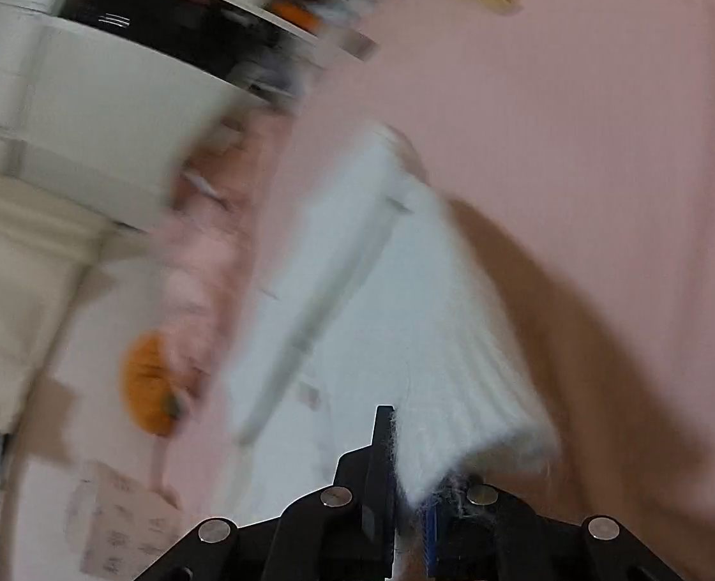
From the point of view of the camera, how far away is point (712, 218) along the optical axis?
0.116 m

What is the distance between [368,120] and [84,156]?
177.4cm

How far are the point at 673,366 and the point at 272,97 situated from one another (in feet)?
5.475

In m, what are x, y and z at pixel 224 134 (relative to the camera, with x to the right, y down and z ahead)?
(-0.535, -0.617, 1.411)

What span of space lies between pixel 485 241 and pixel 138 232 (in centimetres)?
215.6

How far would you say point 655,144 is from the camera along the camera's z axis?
15.0 cm

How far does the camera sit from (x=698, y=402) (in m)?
0.103

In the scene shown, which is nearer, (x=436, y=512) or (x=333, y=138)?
(x=436, y=512)

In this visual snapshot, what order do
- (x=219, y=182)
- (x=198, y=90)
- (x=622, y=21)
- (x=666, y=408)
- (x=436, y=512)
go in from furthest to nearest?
(x=198, y=90)
(x=219, y=182)
(x=622, y=21)
(x=666, y=408)
(x=436, y=512)

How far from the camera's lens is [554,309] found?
182 mm

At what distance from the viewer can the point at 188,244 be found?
1041mm

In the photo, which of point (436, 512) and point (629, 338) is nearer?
point (436, 512)

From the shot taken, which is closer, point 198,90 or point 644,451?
point 644,451

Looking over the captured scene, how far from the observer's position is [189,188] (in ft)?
4.315

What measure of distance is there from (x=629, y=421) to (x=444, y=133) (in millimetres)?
290

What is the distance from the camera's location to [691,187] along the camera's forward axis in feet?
0.422

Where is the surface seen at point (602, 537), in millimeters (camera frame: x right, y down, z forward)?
(49, 50, 57)

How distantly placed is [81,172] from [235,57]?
38.09 inches

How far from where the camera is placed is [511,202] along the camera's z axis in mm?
234

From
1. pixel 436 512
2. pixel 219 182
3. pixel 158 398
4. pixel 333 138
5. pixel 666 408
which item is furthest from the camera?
pixel 219 182

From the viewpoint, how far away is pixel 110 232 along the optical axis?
1.817 m

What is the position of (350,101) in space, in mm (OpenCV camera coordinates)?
(-20, -339, 648)

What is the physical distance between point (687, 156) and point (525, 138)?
0.123 m
